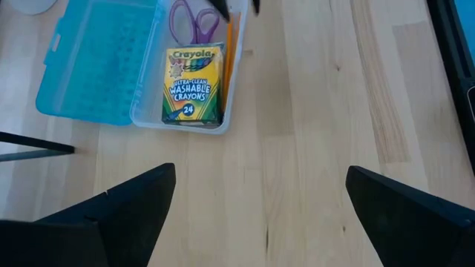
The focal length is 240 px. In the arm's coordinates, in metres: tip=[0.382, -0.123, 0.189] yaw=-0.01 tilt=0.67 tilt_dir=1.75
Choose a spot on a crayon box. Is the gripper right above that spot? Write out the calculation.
Crayon box: at (193, 85)
Going straight down, the gripper lands at: (272, 199)
Gap right in the image ~ -0.089 m
Gap up in the image ~ 0.133 m
Image right, in the arm's axes = (cos(yaw), sin(yaw)) = (cos(-0.01), sin(-0.01)) = (1.000, -0.010)
Image up, in the arm's axes = (-sin(yaw), cos(yaw)) = (0.010, 1.000)
Move = gap right * image right + gap up * image up = -0.089 * (1.000, -0.010) + 0.133 * (0.010, 1.000) = (-0.088, 0.134) m
New position = tip + move = (0.382, -0.123) + (-0.088, 0.134) = (0.294, 0.011) m
Distance to move = sqrt((-0.088)**2 + 0.134**2) = 0.160 m
Lined up (within 0.02 m)? 0.160 >= 0.02, so no
